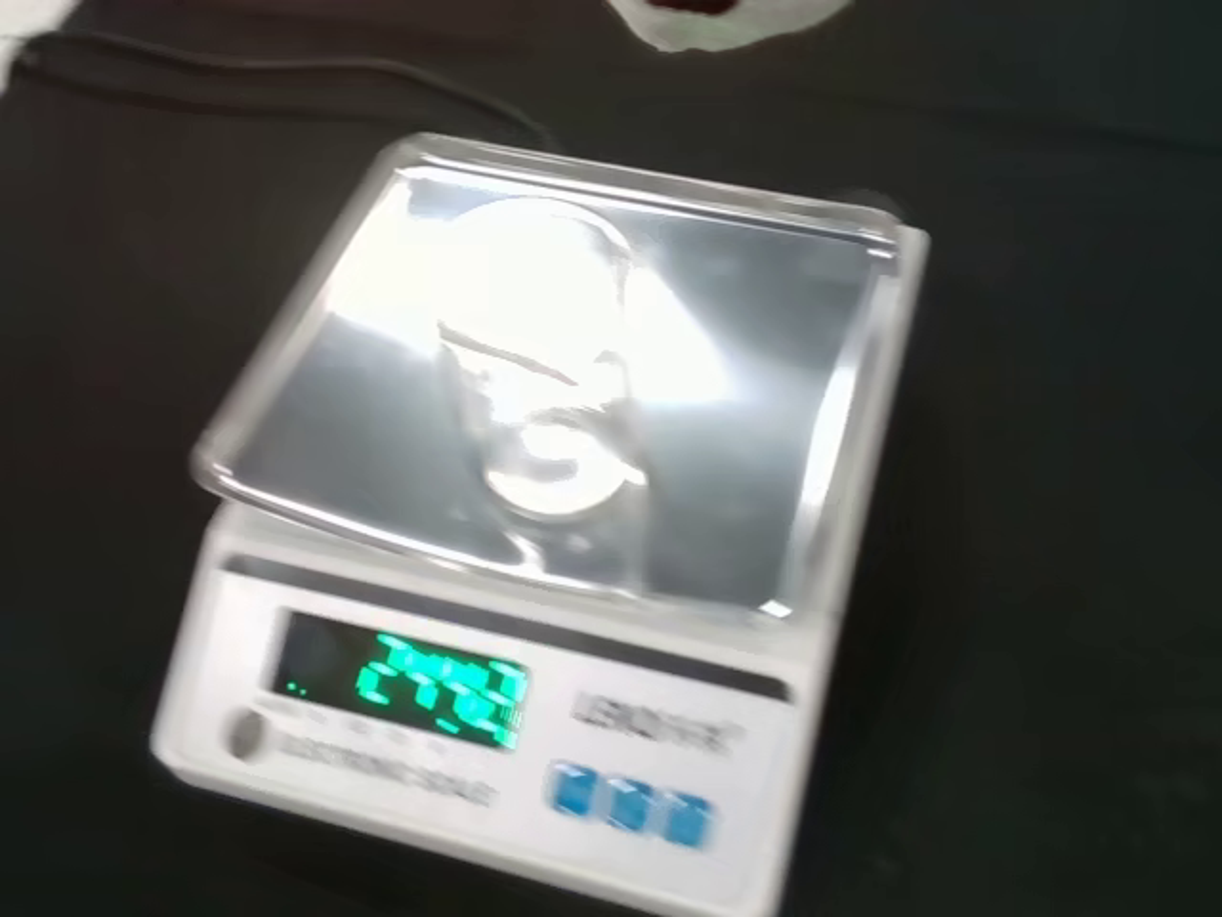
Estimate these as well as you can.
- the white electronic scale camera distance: 34.2 cm
